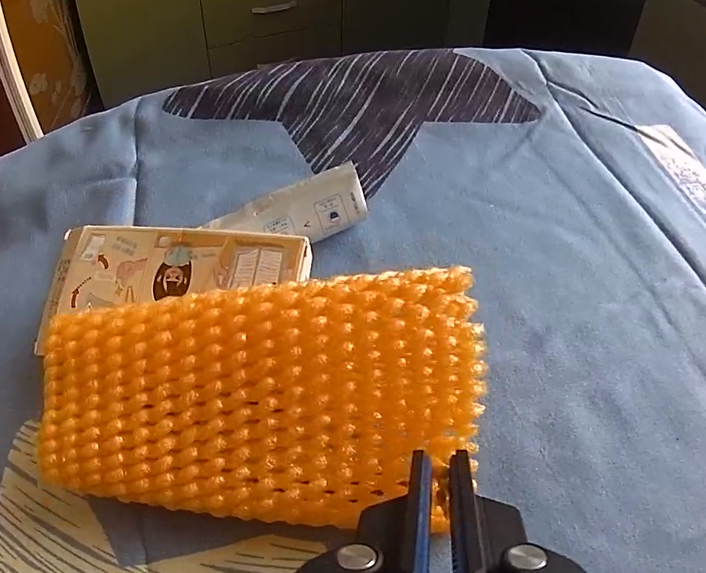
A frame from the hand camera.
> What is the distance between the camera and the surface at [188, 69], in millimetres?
approx. 1464 millimetres
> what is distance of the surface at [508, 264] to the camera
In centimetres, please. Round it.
approx. 20 centimetres
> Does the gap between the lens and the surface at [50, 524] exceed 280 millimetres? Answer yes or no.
no
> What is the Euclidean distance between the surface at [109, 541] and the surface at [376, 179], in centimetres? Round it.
approx. 20 centimetres
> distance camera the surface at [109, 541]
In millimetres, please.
approx. 129 millimetres
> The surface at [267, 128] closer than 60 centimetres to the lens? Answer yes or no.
yes
